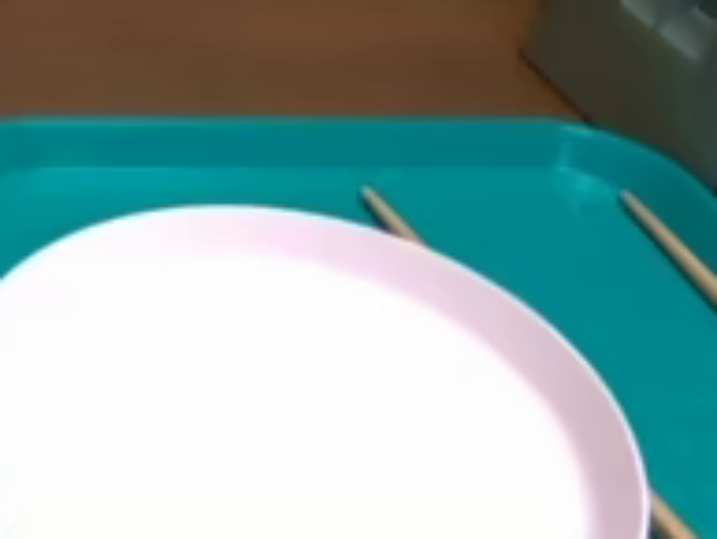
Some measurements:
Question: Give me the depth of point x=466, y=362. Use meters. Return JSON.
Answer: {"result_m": 0.384}

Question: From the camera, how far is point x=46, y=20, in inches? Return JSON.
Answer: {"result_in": 21.6}

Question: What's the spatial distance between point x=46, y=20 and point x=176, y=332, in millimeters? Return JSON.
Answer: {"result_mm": 243}

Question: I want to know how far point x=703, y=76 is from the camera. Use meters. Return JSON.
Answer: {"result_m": 0.502}

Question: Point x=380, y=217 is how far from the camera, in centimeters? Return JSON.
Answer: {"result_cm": 45.1}

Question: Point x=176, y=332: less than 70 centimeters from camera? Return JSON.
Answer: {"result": true}

